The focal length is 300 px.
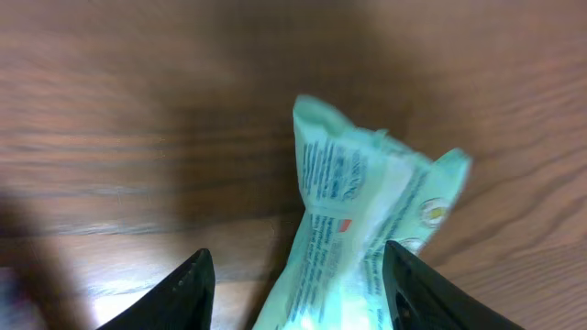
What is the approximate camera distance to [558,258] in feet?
0.64

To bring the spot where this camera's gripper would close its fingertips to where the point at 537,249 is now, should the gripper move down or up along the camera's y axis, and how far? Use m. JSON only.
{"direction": "down", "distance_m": 0.020}

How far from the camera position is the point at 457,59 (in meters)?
0.17

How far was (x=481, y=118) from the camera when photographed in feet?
0.58

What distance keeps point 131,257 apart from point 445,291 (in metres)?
0.11

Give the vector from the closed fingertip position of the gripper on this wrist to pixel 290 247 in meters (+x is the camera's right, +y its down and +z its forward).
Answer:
(0.000, 0.004, 0.044)

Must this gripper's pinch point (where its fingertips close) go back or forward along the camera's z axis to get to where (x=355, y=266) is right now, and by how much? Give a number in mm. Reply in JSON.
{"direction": "forward", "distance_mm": 20}

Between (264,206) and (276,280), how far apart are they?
0.03 metres

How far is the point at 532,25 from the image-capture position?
0.19 metres

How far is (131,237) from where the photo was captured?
0.12 meters

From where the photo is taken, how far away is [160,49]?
12.4cm

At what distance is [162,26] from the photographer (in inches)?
4.89

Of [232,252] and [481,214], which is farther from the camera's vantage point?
[481,214]

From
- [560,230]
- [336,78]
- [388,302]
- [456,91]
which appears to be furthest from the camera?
[560,230]

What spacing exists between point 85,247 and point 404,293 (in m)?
0.12

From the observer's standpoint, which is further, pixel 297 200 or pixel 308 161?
pixel 297 200

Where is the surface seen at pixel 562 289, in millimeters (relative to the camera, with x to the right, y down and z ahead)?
(179, 83, 195)

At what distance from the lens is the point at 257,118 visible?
136 mm

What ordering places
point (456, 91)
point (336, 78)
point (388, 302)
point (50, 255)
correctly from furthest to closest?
point (456, 91) > point (336, 78) > point (50, 255) > point (388, 302)

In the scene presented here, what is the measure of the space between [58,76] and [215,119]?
0.06 m

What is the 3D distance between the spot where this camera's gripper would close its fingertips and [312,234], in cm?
2.3

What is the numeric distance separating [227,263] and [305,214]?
0.133ft

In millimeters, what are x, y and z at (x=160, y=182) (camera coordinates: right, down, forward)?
(-54, 8, 123)

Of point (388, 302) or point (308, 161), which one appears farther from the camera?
point (308, 161)

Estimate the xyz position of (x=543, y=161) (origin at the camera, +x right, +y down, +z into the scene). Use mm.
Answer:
(164, -1, 192)

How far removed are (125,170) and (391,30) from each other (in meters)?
0.15

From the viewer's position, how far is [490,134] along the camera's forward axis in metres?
0.18
